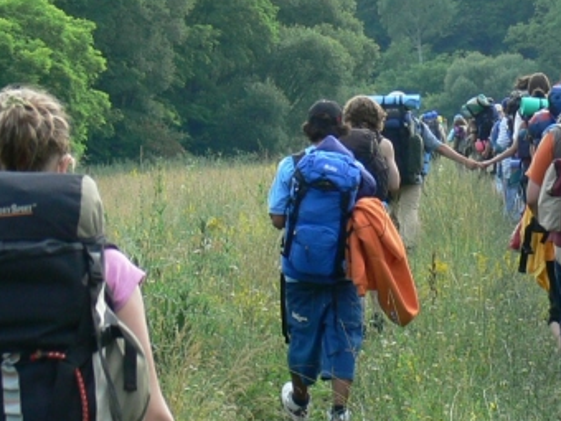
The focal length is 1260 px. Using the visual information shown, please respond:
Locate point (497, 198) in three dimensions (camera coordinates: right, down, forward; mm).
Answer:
(2621, -145, 15114)

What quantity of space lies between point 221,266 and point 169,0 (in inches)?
1872

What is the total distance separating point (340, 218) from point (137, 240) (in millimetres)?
3008

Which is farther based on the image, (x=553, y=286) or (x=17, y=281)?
(x=553, y=286)

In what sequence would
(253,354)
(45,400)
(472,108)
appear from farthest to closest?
(472,108) → (253,354) → (45,400)

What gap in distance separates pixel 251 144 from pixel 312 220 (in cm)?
5509

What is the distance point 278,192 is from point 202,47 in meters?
55.7

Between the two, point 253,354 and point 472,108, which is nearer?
point 253,354

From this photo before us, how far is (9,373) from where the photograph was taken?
223 centimetres

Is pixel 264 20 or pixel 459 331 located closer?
pixel 459 331

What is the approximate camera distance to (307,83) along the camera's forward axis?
64.4 meters

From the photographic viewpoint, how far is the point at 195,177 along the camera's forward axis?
18134mm

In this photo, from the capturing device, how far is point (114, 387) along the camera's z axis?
7.54 feet

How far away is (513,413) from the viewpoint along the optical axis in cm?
582

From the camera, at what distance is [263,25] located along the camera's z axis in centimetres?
6283

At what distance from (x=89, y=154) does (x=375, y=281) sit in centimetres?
4919

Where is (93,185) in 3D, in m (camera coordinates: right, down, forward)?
(-0.34, -0.04, 2.36)

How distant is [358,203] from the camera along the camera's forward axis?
22.0ft

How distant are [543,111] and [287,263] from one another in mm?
3507

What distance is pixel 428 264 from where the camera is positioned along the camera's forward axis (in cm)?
1033

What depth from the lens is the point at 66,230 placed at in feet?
7.55

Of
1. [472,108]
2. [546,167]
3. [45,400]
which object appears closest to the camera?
[45,400]

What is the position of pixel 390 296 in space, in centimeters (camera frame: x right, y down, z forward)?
(59, 46, 673)
